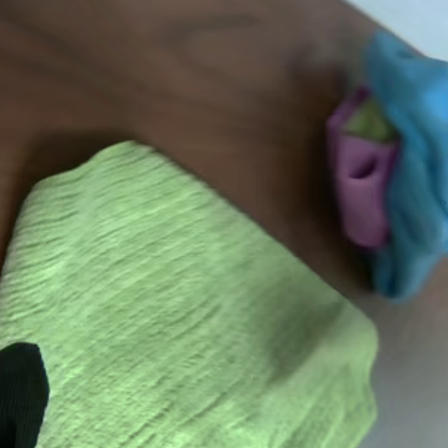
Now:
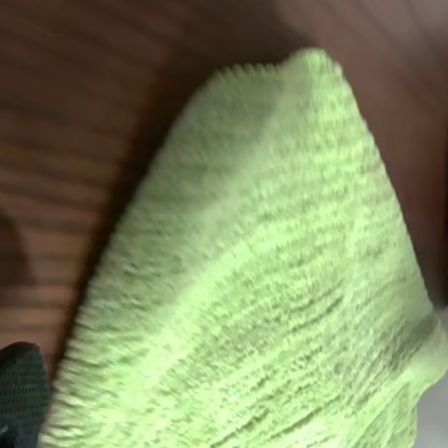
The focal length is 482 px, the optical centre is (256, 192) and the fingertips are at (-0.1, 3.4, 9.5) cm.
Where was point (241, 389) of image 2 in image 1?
[142, 389]
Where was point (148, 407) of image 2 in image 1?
[59, 412]
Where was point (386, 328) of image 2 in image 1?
[286, 320]
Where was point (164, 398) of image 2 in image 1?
[72, 404]
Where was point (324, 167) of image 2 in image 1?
[159, 216]
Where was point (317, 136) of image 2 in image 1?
[142, 197]
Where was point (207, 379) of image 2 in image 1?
[107, 385]
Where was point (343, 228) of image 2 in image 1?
[199, 253]
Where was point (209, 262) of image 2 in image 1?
[71, 303]
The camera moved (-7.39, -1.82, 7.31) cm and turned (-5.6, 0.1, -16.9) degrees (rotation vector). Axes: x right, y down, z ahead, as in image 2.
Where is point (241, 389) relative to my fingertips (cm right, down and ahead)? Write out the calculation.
In image 1: (142, 389)
Lens distortion: small
Corrected for the turn = (142, 389) rotated by (5.6, -0.1, 16.9) degrees = (101, 297)
Parallax in x = 101 - 241 = -140 px
Pixels from centre = 101 - 256 = -155 px
Depth = (focal length * move right - pixels from centre * move ahead) / parallax = (482 * (-7.39) - (-155) * 7.31) / (-140) = (-3561.98 - (-1133.05)) / (-140) = -2428.93 / (-140) = 17.3 cm
Right of the camera = (x - centre x) * depth / focal length = (241 - 256) * 17.3 / 482 = -0.5 cm
Down from the camera = (y - centre y) * depth / focal length = (389 - 192) * 17.3 / 482 = 7.1 cm
From the fingertips = (right, down, depth) - fingertips = (-0.5, 7.1, 17.3) - (-0.1, 3.4, 9.5) = (-0.4, 3.7, 7.8) cm
Is that point where the fingertips would close? no
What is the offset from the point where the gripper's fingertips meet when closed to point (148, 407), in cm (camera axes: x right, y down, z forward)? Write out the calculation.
In image 1: (59, 412)
Lens distortion: small
Corrected for the turn = (59, 412) rotated by (5.6, -0.1, 16.9) degrees = (17, 294)
Parallax in x = 17 - 148 = -131 px
Pixels from centre = 17 - 256 = -239 px
Depth = (focal length * move right - pixels from centre * move ahead) / parallax = (482 * (-7.39) - (-239) * 7.31) / (-131) = (-3561.98 - (-1747.09)) / (-131) = -1814.89 / (-131) = 13.9 cm
Right of the camera = (x - centre x) * depth / focal length = (148 - 256) * 13.9 / 482 = -3.1 cm
Down from the camera = (y - centre y) * depth / focal length = (407 - 192) * 13.9 / 482 = 6.2 cm
From the fingertips = (right, down, depth) - fingertips = (-3.1, 6.2, 13.9) - (-0.1, 3.4, 9.5) = (-3.0, 2.8, 4.4) cm
Is that point where the fingertips would close? no
